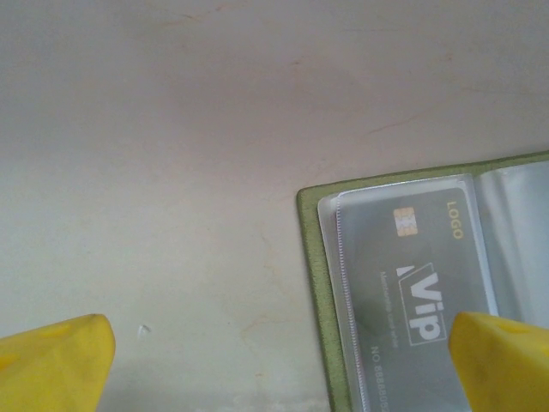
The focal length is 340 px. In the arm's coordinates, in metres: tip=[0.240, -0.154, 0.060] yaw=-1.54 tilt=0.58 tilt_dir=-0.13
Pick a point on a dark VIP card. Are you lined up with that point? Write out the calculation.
Dark VIP card: pixel (410, 253)
Spot straight below the gripper: (268, 303)
Error right in the picture ≈ 0.058 m
Error up in the picture ≈ 0.020 m
Picture right, in the arm's axes = (cos(yaw), sin(yaw)) = (cos(-1.54), sin(-1.54)) = (0.031, -1.000)
Picture up, in the arm's axes = (-sin(yaw), cos(yaw)) = (1.000, 0.031)
Move = error right · picture right + error up · picture up = 0.058 · (0.031, -1.000) + 0.020 · (1.000, 0.031) = (0.022, -0.057) m
Goal = tip + move = (0.240, -0.154) + (0.022, -0.057) = (0.262, -0.211) m
Length of the move = √(0.022² + (-0.057)²) = 0.061 m
Lined up (within 0.02 m)? 0.061 ≥ 0.02, so no
